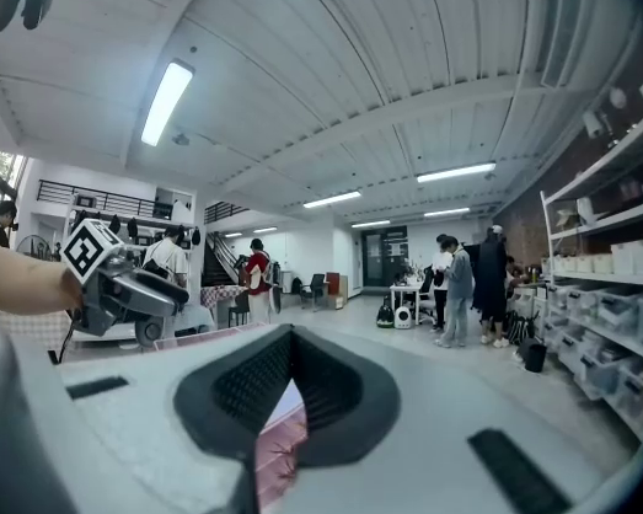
(1) The spot at [171, 196] and the spot at [253, 159]: distance in meters? Leave out the unit.
Solution: 7.80
(2) Which one is less deep in the scene, the spot at [236, 233] or the spot at [253, 159]?
Solution: spot at [253, 159]
(3) From the camera, how far is the spot at [469, 196] in meters? Leave out the unit.
Solution: 4.14
(4) depth from camera for the spot at [171, 196]
In meters, please. Leave out the unit.
Solution: 7.04
(5) How far off is the spot at [261, 84] from the spot at [328, 228] in meters? Leave out the unit.
Solution: 3.93
(6) Give the depth of the spot at [450, 219] relative to the camera. In meters, please. Leave out the unit.
Solution: 5.22
(7) Can you tell me whether the spot at [261, 84] or the spot at [328, 228] is closer to the camera?
Solution: spot at [261, 84]
